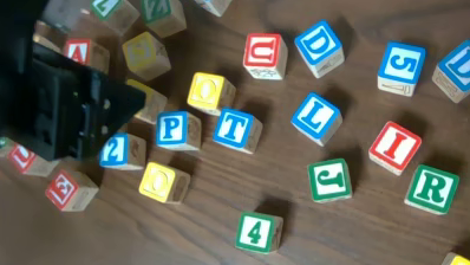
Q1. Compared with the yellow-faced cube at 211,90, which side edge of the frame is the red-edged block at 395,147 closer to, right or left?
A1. right

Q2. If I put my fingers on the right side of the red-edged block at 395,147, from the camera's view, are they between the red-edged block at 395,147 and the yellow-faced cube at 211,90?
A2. no

